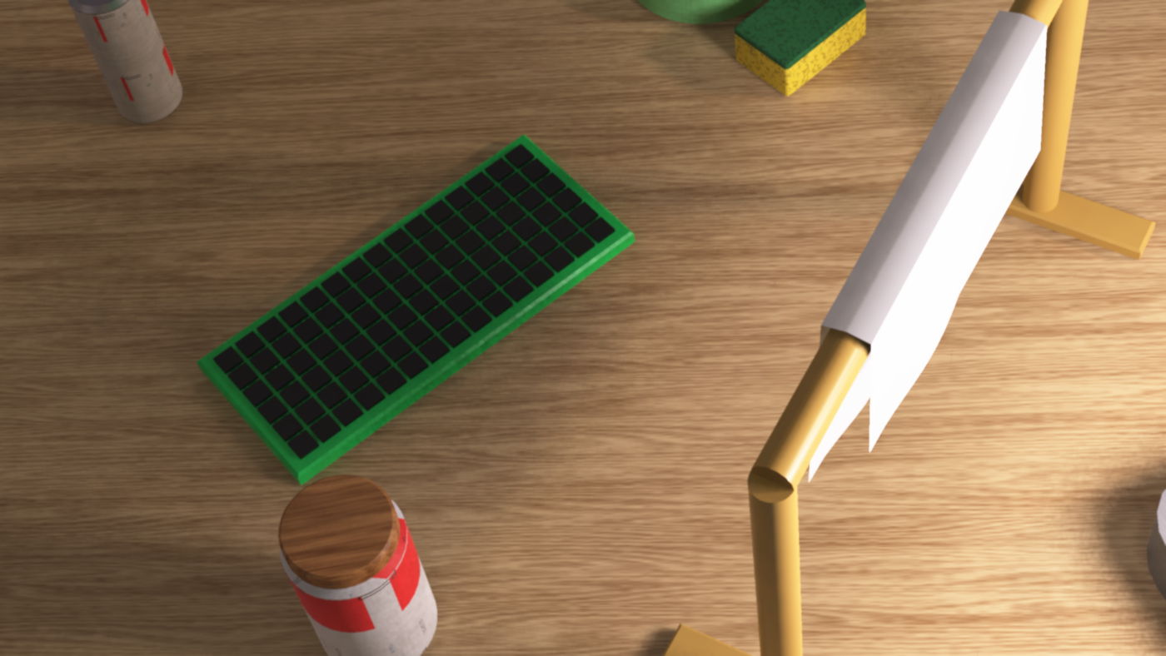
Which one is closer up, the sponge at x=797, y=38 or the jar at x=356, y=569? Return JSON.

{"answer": "jar"}

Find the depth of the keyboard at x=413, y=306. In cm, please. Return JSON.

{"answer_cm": 142}

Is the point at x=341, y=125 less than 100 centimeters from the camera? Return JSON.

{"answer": false}

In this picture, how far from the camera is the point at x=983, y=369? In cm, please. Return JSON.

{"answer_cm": 136}

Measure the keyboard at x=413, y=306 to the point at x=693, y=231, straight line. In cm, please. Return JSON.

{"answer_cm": 21}

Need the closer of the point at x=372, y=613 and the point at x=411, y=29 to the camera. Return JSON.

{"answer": "point at x=372, y=613"}

